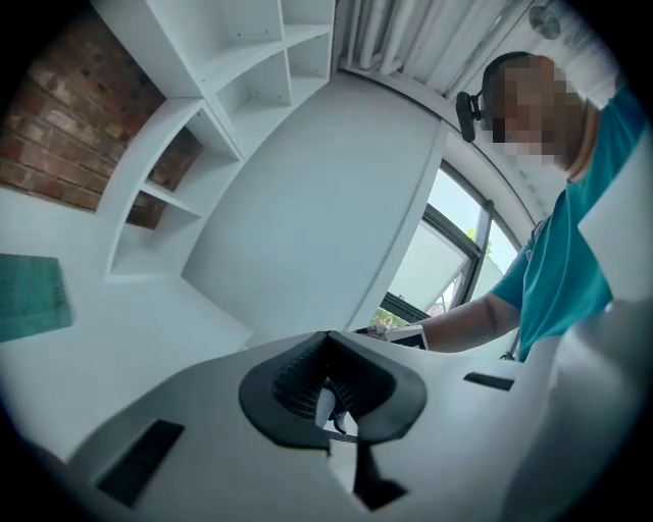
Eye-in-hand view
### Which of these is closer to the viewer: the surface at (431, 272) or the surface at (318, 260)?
The surface at (318, 260)

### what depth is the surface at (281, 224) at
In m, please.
0.789 m

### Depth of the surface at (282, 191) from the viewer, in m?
0.796 m

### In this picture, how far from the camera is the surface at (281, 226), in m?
0.788 m

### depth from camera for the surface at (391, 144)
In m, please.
0.858 m

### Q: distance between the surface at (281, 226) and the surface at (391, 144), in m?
0.916 m

